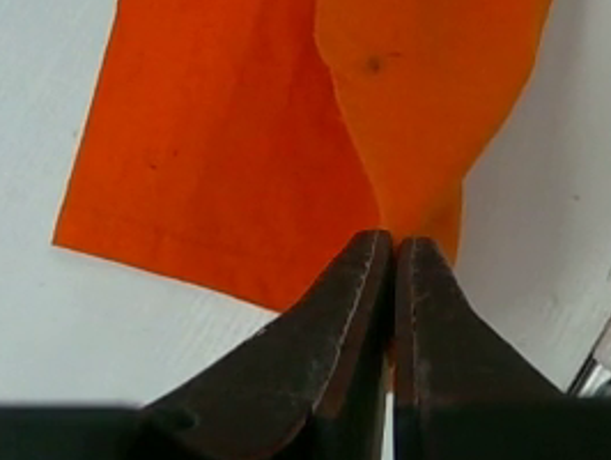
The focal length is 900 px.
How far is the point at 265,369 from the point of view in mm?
92

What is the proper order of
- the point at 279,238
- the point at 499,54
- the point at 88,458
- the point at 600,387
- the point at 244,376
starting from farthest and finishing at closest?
the point at 279,238, the point at 600,387, the point at 499,54, the point at 244,376, the point at 88,458

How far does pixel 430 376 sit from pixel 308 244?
0.345m

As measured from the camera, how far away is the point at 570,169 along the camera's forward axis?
0.410m

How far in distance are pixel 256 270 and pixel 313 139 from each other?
6.8cm

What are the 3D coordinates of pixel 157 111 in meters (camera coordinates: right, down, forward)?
(-0.071, -0.058, 0.447)

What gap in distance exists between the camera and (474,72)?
14.72 inches

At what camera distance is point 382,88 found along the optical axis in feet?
1.217

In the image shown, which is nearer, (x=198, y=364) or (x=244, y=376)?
(x=244, y=376)

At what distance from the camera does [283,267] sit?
1.427 ft

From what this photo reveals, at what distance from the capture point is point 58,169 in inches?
18.09

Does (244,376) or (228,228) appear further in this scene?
(228,228)

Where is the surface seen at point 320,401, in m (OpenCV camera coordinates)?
(0.002, 0.015, 0.082)

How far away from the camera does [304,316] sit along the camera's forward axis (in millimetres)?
107

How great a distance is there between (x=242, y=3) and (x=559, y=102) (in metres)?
0.161

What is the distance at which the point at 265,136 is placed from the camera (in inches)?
17.16

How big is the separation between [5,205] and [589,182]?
0.933 ft

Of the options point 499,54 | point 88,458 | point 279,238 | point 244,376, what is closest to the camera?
point 88,458

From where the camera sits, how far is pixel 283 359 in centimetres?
9.4

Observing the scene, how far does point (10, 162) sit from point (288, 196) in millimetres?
142

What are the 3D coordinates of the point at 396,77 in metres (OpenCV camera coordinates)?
(0.038, -0.064, 0.372)

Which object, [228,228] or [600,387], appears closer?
[600,387]

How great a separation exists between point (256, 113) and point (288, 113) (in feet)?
0.051
